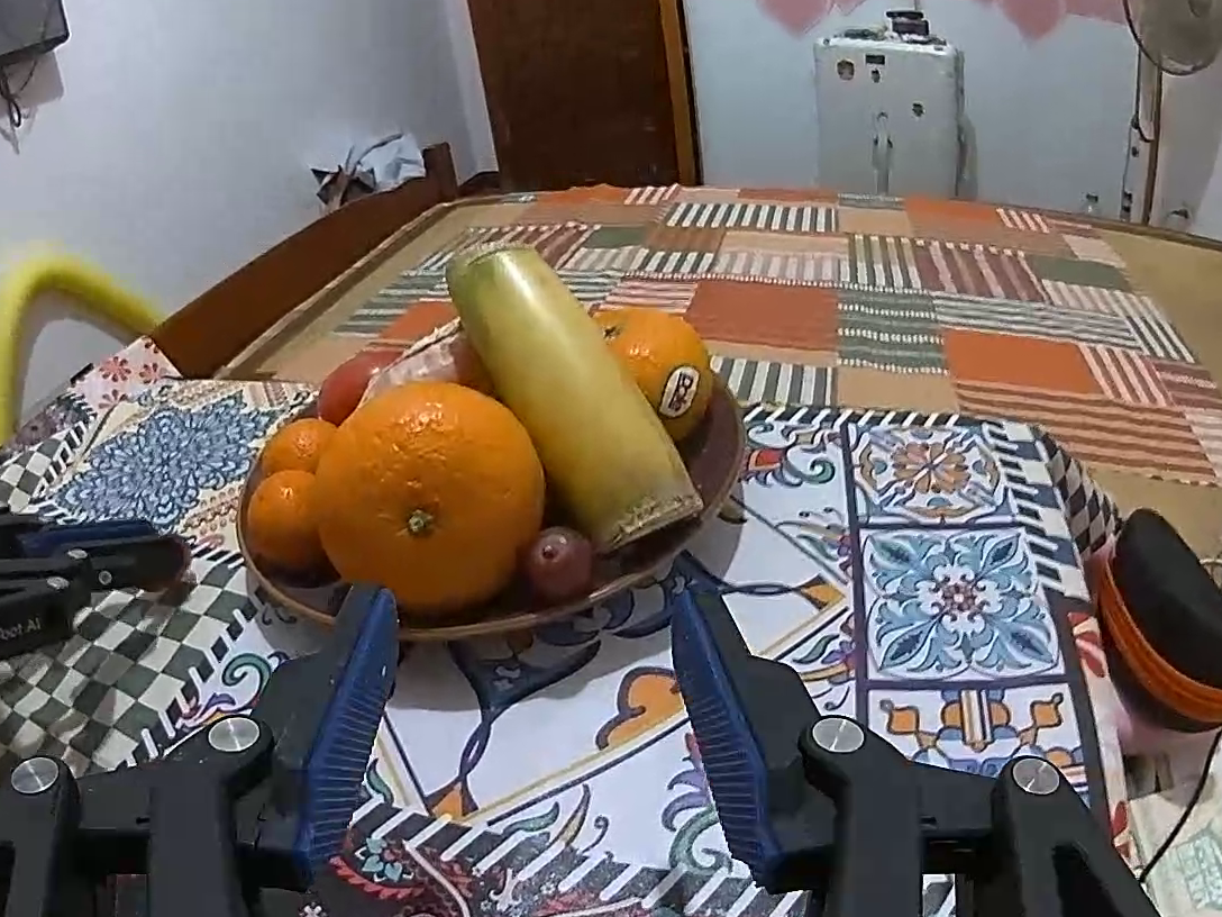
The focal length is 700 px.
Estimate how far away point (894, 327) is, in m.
0.70
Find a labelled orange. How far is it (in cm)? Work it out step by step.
Position in the image: (427, 502)
Opposite edges: (334, 439), (521, 548)
Size in the image = √((521 − 334)² + (548 − 439)²) = 216 px
Real size ≈ 5.9 cm
Depth = focal length × real size ÷ size in the image = 700 × 5.9 ÷ 216 = 19.1 cm
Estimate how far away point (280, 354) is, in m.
0.90
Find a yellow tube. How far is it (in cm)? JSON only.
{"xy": [46, 269], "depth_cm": 112.0}
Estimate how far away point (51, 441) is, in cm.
39.5
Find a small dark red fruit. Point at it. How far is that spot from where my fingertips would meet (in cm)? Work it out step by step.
Where the fingertips would meet: pixel (534, 626), depth ≈ 12.9 cm
Small dark red fruit: pixel (558, 563), depth ≈ 18.0 cm
Forward = object depth − fingertip depth = 18.0 − 12.9 = 5.1 cm
Right of the fingertips ≈ 0.7 cm
Down from the fingertips ≈ -0.3 cm
Total distance = √(forward² + right² + down²) = √(5.1² + 0.7² + (-0.3)²) = 5.2 cm
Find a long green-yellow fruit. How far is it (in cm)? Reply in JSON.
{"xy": [602, 442], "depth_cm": 19.2}
